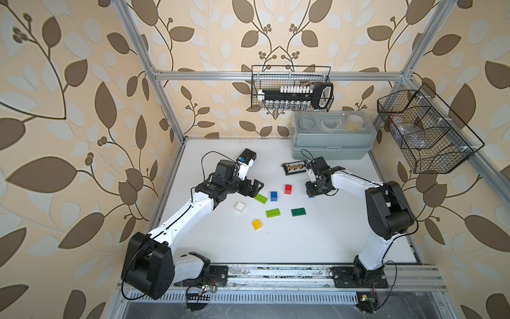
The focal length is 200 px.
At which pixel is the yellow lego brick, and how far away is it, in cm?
(256, 223), 86.9 cm
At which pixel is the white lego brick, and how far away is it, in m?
(240, 207), 0.904 m
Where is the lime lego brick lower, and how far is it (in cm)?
(272, 213), 91.6 cm
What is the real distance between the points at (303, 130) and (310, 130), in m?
0.038
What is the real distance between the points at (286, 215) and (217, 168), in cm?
44.3
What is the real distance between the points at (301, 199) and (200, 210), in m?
0.580
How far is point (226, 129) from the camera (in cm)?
121.3
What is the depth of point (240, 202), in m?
0.920
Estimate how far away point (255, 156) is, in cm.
112.1
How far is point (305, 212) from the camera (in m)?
0.922
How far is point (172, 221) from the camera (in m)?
0.478
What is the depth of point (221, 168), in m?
0.636
